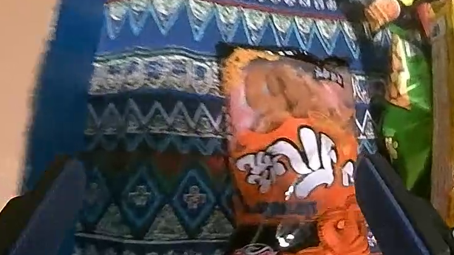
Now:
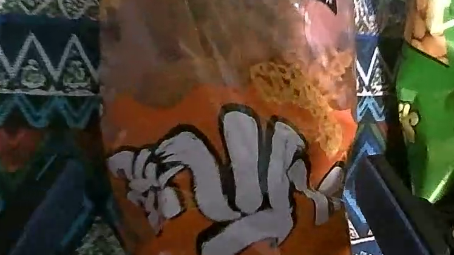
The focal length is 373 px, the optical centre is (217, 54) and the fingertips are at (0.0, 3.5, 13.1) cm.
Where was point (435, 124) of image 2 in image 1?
[409, 145]
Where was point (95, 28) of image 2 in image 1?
[214, 99]
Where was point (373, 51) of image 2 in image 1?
[365, 112]
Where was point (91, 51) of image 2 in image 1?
[213, 112]
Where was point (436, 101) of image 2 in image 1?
[407, 131]
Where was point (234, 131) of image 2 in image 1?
[304, 136]
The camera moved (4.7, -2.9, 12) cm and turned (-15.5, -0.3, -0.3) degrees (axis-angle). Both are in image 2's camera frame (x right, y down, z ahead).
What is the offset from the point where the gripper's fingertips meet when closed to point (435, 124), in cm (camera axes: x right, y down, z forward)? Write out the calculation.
In image 1: (409, 145)
Lens distortion: too large to triangulate
Estimated depth ≈ 13.7 cm
Right of the camera ≈ 9.3 cm
Down from the camera ≈ 3.0 cm
Offset = (right, down, depth) - fingertips = (9.3, 3.0, 13.7) - (0.0, 3.5, 13.1) = (9.3, -0.5, 0.6) cm
Is that point where the fingertips would close? no
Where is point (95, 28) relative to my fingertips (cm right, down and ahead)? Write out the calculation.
In image 1: (214, 99)
Lens distortion: small
Without the rotation = (214, 99) rotated by (15.5, 0.3, 0.3) degrees = (216, -3)
Shift in x = 216 - 95 = 121 px
Pixels from centre = 216 - 217 = -1 px
Depth = (focal length × move right - pixels from centre × move ahead) / shift = (373 × 4.7 - (-1) × 12) / 121 = (1753.1 - (-12)) / 121 = 1765.1 / 121 = 14.6 cm
Right of the camera ≈ -4.9 cm
Down from the camera ≈ -1.1 cm
Offset = (right, down, depth) - fingertips = (-4.9, -1.1, 14.6) - (0.0, 3.5, 13.1) = (-4.9, -4.6, 1.5) cm
Is that point where the fingertips would close? no
